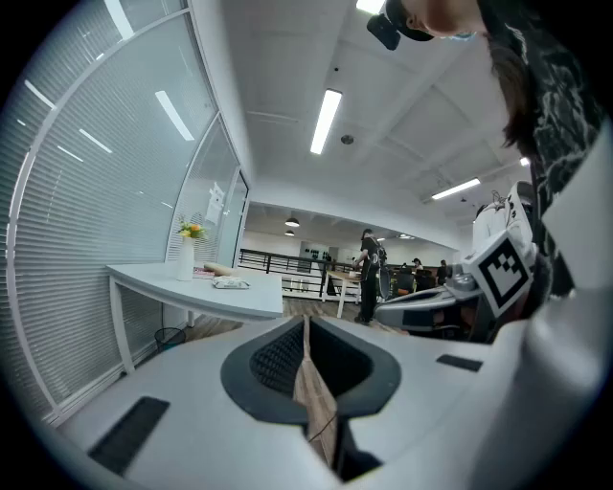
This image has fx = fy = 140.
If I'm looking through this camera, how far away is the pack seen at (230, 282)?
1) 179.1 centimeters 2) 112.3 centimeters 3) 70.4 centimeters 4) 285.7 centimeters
3
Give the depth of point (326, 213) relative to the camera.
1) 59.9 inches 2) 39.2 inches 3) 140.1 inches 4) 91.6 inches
3
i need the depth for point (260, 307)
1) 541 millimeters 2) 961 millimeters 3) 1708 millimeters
1
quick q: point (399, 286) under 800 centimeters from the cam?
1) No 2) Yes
2
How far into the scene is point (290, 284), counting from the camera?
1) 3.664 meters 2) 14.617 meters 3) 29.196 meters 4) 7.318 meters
1
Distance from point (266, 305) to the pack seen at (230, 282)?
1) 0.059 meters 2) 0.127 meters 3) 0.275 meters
3
